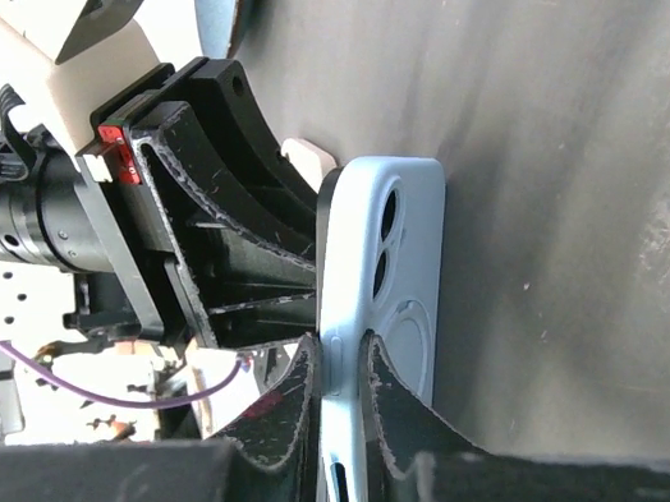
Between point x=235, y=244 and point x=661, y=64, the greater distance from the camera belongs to point x=235, y=244.
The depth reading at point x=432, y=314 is 20 centimeters.
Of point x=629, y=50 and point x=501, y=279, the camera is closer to point x=629, y=50.
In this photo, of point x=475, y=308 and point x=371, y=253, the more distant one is point x=475, y=308.
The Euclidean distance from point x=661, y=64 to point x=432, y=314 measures 11 centimeters.
